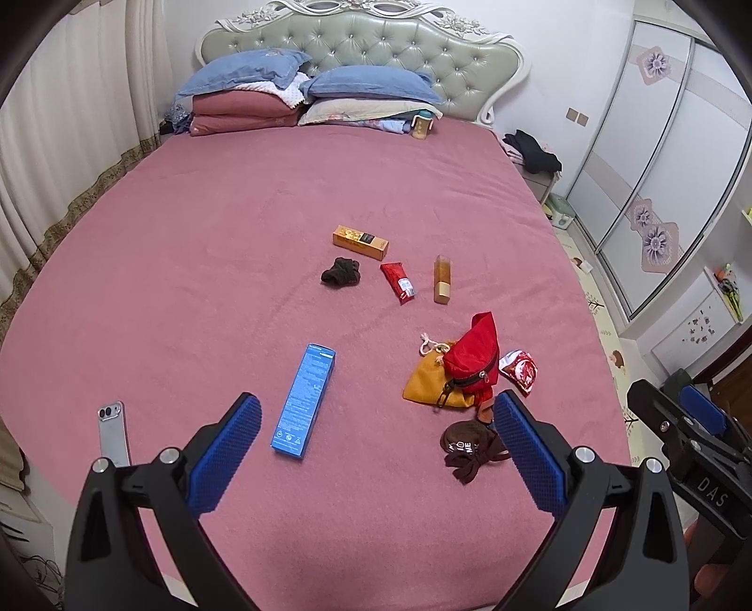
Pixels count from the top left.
the yellow bag or the red sachet farther away: red sachet
far object the pink bed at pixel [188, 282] vs the blue carton at pixel [304, 401]: pink bed
width (the blue carton at pixel [304, 401]) (inches): 2.0
farther from lens, the crumpled red-white wrapper or the gold bottle: gold bottle
measured depth of the orange carton at pixel [361, 242] (inches): 24.8
deeper object, the black sock ball vs the red pouch: black sock ball
